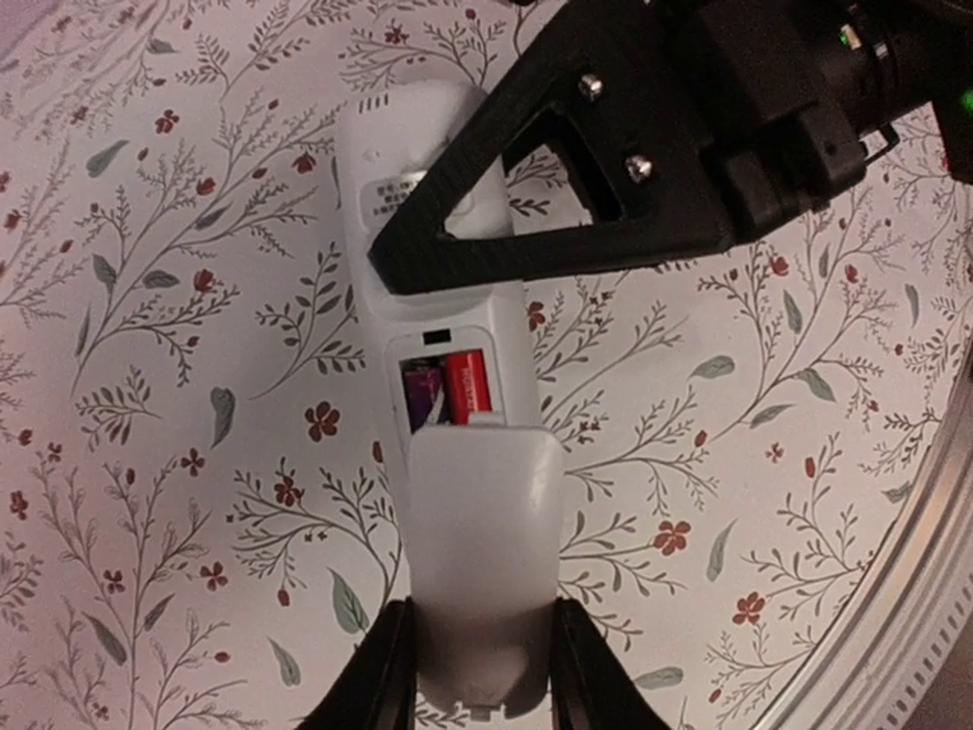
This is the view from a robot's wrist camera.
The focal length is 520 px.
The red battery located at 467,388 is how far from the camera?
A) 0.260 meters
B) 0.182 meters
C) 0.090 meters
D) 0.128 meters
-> D)
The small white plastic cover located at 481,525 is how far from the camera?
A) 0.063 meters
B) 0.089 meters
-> B)
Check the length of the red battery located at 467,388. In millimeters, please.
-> 15 millimeters.
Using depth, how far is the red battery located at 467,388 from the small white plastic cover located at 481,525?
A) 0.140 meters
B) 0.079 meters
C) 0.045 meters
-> C)
